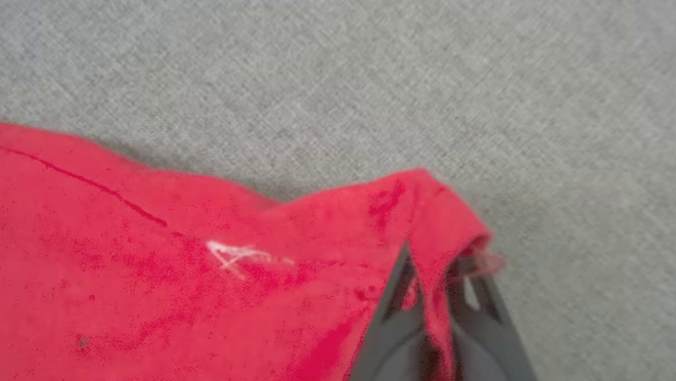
Operator: what depth is point (562, 344) at
(Unit: centimetres)
Robot: approximately 15.1 cm
Operator: Straight-line distance, point (307, 330) to point (162, 35)? (Unit: centimetres)
Robot: approximately 10.6 cm
Operator: Tell me how far into the scene point (90, 30) sits, measured from the camera. (Unit: centimetres)
Robot: approximately 17.9 cm
